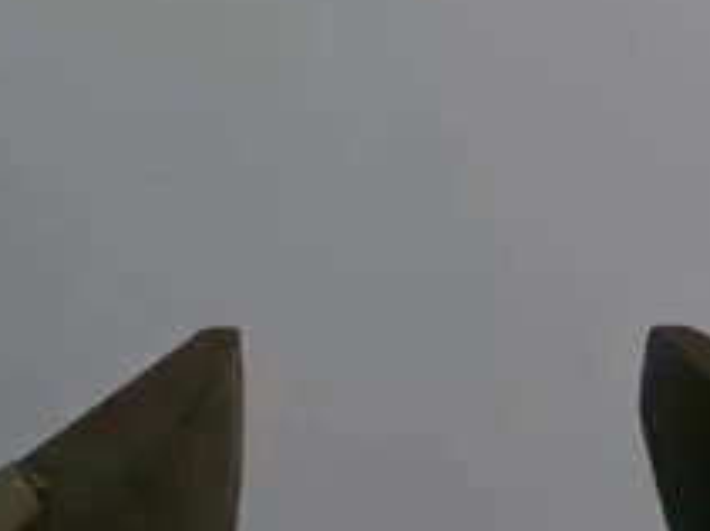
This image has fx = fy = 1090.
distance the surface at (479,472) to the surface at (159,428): 0.11 m
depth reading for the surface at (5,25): 0.19 m
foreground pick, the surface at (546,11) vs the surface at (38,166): the surface at (38,166)
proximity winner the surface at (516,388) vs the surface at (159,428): the surface at (159,428)
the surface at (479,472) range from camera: 0.18 m
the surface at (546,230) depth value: 0.19 m
